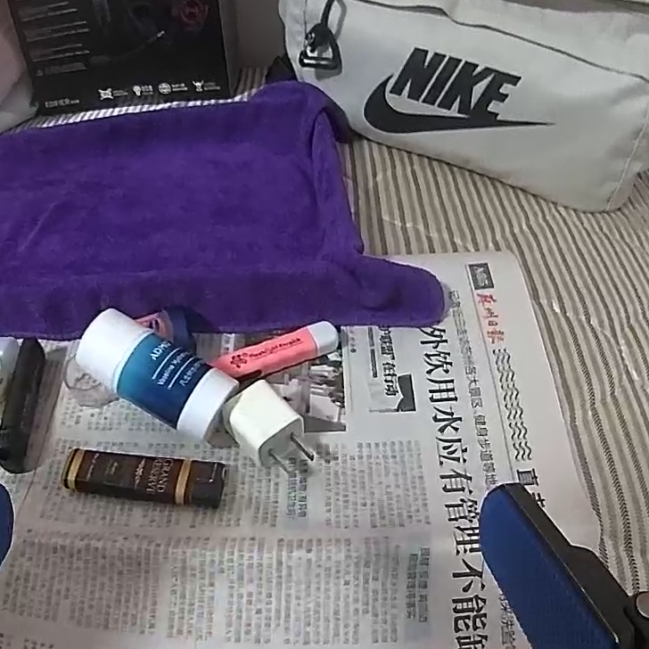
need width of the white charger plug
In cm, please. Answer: The white charger plug has a width of 2.9 centimetres.
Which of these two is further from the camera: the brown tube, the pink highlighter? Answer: Between the brown tube and the pink highlighter, the greater distance from the camera belongs to the pink highlighter.
